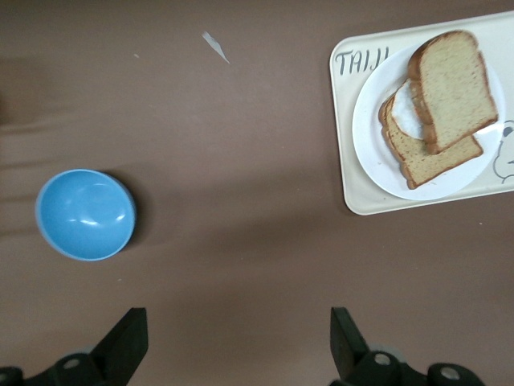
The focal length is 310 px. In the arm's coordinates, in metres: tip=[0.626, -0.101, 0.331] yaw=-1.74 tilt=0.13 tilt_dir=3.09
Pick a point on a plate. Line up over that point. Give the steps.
Plate: at (377, 160)
Spot straight below the gripper: (249, 189)
Gap right in the picture ~ 0.203 m
Gap up in the picture ~ 0.042 m
Picture right, in the arm's axes = (cos(yaw), sin(yaw)) = (cos(-1.74), sin(-1.74)) = (-0.168, -0.986)
Picture up, in the arm's axes = (-sin(yaw), cos(yaw)) = (0.986, -0.168)
Move = gap right * picture right + gap up * picture up = 0.203 * (-0.168, -0.986) + 0.042 * (0.986, -0.168) = (0.007, -0.207) m
Target = tip + move = (0.626, -0.101) + (0.007, -0.207) = (0.633, -0.308) m
Length of the move = sqrt(0.007**2 + (-0.207)**2) = 0.207 m
Lined up already (within 0.02 m)? 0.207 >= 0.02, so no
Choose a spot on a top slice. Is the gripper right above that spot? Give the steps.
Top slice: at (452, 100)
Spot straight below the gripper: (249, 189)
Gap right in the picture ~ 0.277 m
Gap up in the picture ~ 0.129 m
Picture right, in the arm's axes = (cos(yaw), sin(yaw)) = (cos(-1.74), sin(-1.74)) = (-0.168, -0.986)
Picture up, in the arm's axes = (-sin(yaw), cos(yaw)) = (0.986, -0.168)
Move = gap right * picture right + gap up * picture up = 0.277 * (-0.168, -0.986) + 0.129 * (0.986, -0.168) = (0.081, -0.295) m
Target = tip + move = (0.626, -0.101) + (0.081, -0.295) = (0.707, -0.396) m
Length of the move = sqrt(0.081**2 + (-0.295)**2) = 0.306 m
Lined up (within 0.02 m)? 0.306 >= 0.02, so no
